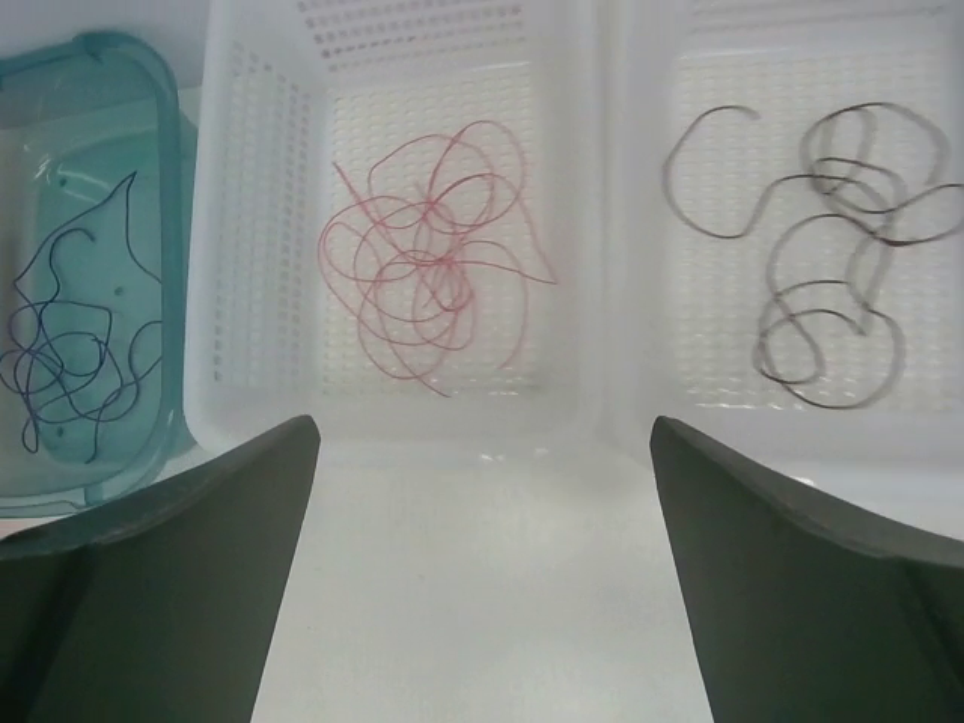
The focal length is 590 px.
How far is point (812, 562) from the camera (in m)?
0.08
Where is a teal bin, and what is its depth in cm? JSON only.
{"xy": [98, 142], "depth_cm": 54.6}
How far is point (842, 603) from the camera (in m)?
0.07
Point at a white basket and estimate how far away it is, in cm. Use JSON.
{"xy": [317, 83], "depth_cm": 48.7}
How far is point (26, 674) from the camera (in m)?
0.06
